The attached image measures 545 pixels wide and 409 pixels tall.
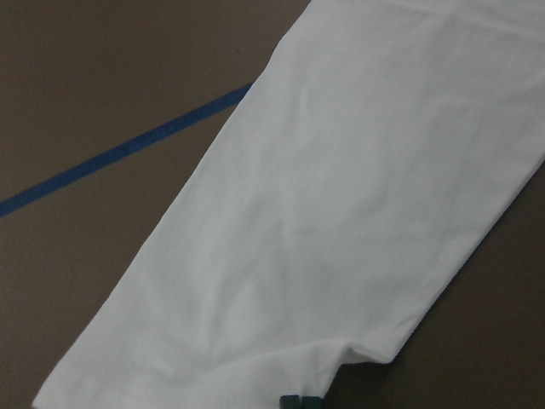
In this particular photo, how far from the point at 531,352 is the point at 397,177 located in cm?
10.5

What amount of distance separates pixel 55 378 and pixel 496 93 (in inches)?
11.38

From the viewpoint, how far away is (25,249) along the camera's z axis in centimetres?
22.4

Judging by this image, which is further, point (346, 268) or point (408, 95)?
point (408, 95)

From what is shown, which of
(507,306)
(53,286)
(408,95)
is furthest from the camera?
(408,95)

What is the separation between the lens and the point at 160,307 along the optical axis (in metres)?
0.206

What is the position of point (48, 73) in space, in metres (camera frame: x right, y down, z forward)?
(-0.155, -0.092, 0.274)

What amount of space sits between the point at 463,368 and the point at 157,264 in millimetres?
159

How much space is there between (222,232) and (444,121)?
0.144 m

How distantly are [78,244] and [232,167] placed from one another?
0.097 meters

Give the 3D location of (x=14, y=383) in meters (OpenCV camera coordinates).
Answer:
(-0.129, 0.088, 0.196)

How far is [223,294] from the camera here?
20.5 centimetres

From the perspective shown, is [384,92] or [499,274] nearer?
[499,274]

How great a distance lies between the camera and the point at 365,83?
0.247 m

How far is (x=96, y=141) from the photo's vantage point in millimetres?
249

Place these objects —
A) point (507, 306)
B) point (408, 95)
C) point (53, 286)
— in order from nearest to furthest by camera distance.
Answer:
point (507, 306)
point (53, 286)
point (408, 95)

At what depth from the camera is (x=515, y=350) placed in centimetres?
18.3

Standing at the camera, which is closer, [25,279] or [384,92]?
[25,279]

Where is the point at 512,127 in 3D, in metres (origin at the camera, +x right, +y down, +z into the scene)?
(0.137, -0.046, 0.227)

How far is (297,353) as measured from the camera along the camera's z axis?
0.185m

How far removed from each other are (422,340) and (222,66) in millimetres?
203

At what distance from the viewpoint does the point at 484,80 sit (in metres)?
0.240

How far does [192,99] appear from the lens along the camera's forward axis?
0.255 metres
